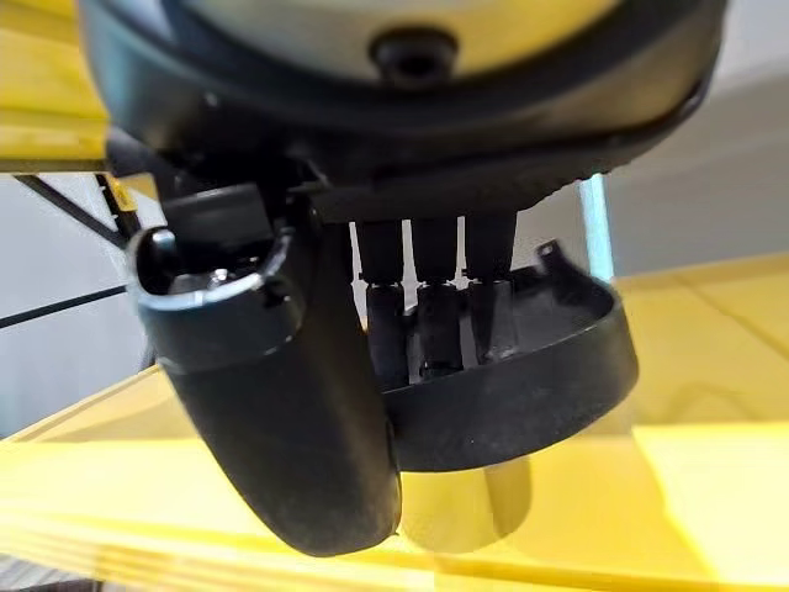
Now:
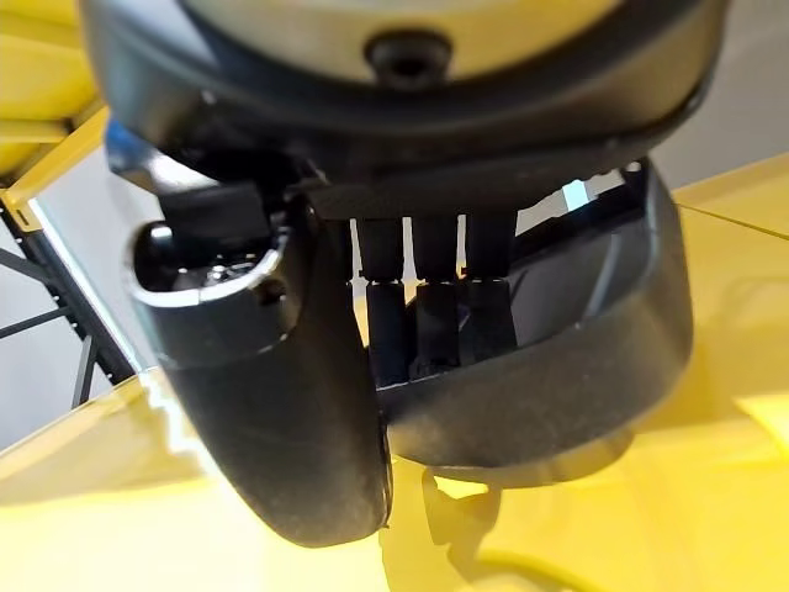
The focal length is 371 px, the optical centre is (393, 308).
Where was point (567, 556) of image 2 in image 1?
[545, 461]
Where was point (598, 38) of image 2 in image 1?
on the gripper
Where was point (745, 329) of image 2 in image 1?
[660, 372]
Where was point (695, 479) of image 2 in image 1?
[611, 437]
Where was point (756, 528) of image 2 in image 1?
[631, 456]
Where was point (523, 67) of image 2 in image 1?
on the gripper
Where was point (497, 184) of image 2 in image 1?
on the gripper
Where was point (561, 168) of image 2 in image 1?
on the gripper
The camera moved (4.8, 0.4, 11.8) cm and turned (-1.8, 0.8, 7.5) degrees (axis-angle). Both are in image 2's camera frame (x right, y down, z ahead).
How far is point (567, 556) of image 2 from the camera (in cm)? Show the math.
Same point in image 1: (545, 461)
Lens distortion: small
Corrected for the turn = (545, 461) rotated by (1.8, -0.8, -7.5) degrees = (555, 426)
Disparity in y = 426 − 556 = -130 px
Pixels from centre = 426 − 308 = 118 px
Depth = (focal length × move down − pixels from centre × move ahead) / disparity = (371 × 0.4 − 118 × 11.8) / (-130) = (148.4 − 1392.4) / (-130) = -1244 / (-130) = 9.6 cm
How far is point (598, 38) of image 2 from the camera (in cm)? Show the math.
Same point in image 1: it moves with the camera, so can't triangulate
Depth by eye ≈ 4.3 cm
